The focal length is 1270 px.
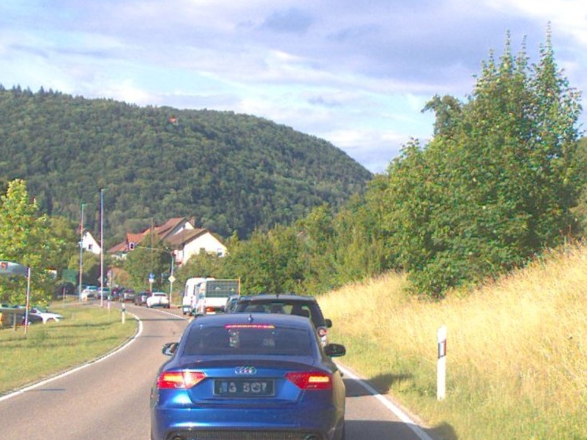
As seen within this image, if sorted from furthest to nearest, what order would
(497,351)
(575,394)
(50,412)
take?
(497,351) > (50,412) > (575,394)

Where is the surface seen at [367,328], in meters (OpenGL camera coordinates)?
(2.52, -3.54, -43.41)

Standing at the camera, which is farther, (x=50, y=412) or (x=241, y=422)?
(x=50, y=412)

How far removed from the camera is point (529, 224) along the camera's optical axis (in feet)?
132

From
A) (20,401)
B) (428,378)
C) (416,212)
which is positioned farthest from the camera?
(416,212)

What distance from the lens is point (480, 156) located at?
3941cm

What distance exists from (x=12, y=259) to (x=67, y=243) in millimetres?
3329

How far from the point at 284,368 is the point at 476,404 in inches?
256

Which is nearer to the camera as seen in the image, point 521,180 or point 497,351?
point 497,351

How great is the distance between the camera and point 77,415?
1694 centimetres

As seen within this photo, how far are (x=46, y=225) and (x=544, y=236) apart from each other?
38594 mm

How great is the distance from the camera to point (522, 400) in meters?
16.0

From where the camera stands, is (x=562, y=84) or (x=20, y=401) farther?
(x=562, y=84)

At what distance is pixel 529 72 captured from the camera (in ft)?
135

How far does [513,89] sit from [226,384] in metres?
30.3

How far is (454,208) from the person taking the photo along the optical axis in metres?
42.1

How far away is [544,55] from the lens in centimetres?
4122

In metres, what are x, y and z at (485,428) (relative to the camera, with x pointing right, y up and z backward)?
(2.25, -2.32, -14.69)

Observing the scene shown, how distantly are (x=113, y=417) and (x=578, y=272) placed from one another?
17.2m

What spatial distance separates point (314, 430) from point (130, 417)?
21.0ft

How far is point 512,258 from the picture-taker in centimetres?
4019

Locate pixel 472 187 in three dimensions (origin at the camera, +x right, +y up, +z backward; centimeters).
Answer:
(571, 101, -4067)

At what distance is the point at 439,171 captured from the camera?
49.4 metres
